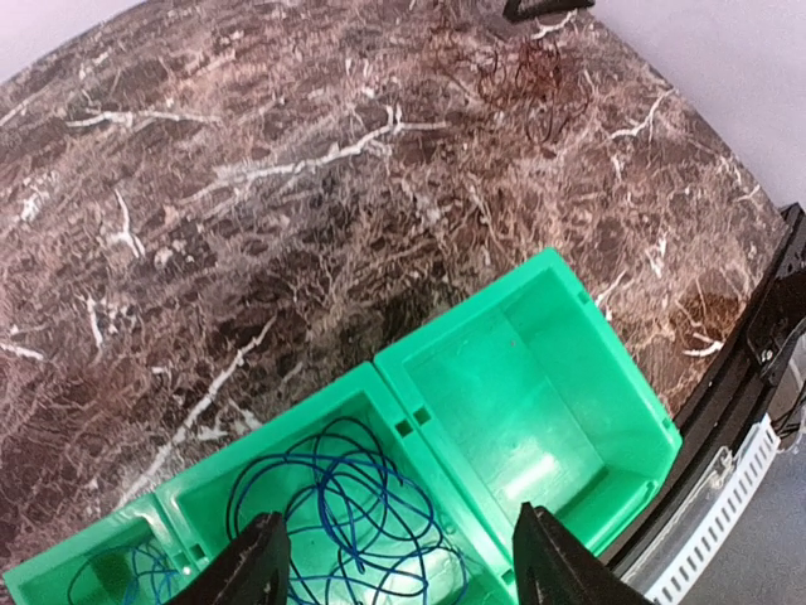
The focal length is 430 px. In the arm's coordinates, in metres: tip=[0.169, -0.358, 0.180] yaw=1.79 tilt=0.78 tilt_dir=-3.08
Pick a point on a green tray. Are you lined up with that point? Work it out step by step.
Green tray: at (527, 397)
Where the gripper would land if it went straight down: (361, 488)
Error right in the image: about 0.110 m
Error up in the image: about 0.054 m
Image right, in the arm's axes = (cos(yaw), sin(yaw)) = (cos(1.79), sin(1.79)) = (-0.217, 0.976)
Image up, in the arm's axes = (-sin(yaw), cos(yaw)) = (-0.976, -0.217)
Move = error right * image right + error up * image up = 0.110 * (-0.217, 0.976) + 0.054 * (-0.976, -0.217) = (-0.077, 0.096) m
New position = tip + move = (0.169, -0.358) + (-0.077, 0.096) = (0.092, -0.262) m
Length of the move = sqrt((-0.077)^2 + 0.096^2) = 0.123 m
Lined up (within 0.02 m)? 0.123 >= 0.02, so no
